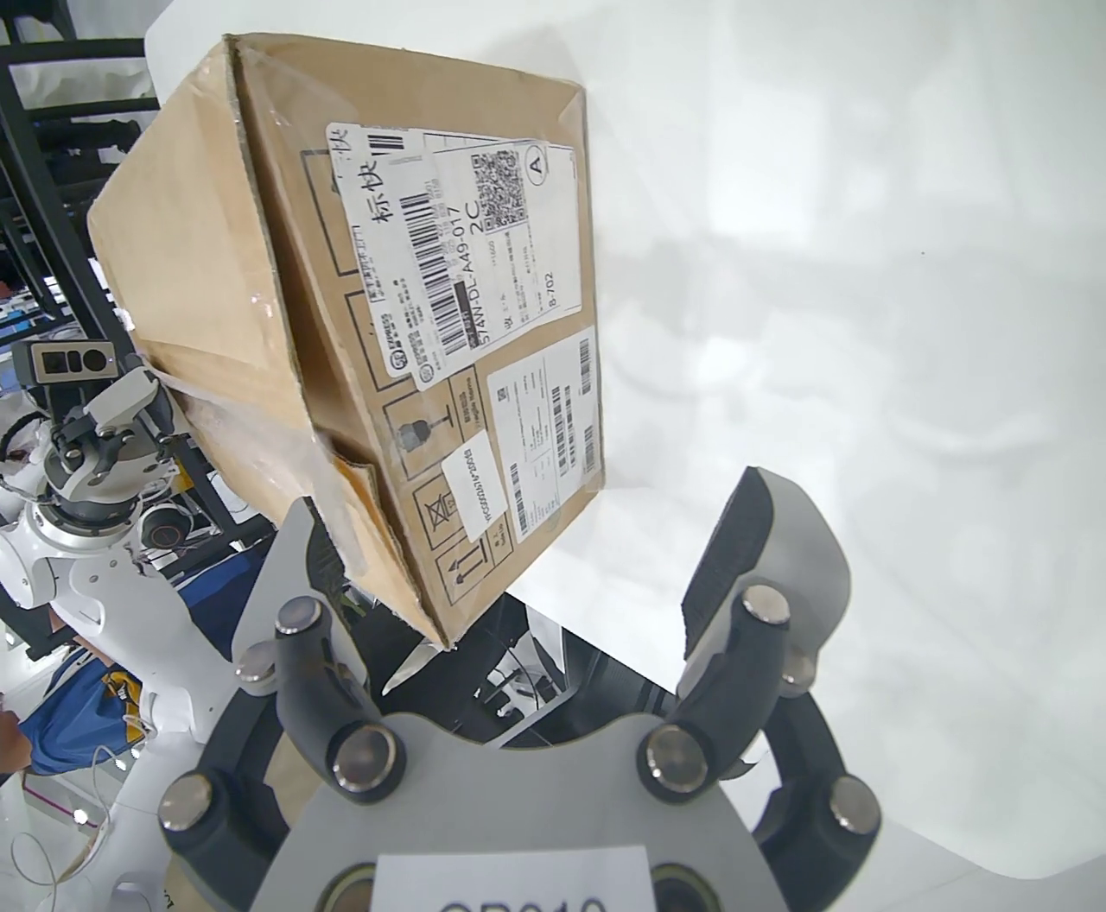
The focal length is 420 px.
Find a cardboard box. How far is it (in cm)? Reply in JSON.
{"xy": [220, 229], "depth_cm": 12.3}
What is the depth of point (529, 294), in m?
0.192
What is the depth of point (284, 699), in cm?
6.5
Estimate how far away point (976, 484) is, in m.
0.172
